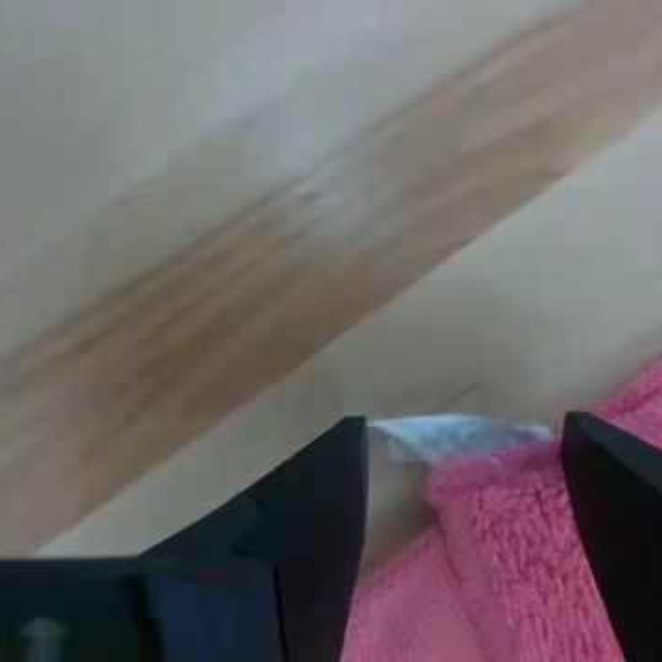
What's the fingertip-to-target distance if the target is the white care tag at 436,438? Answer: 6 millimetres
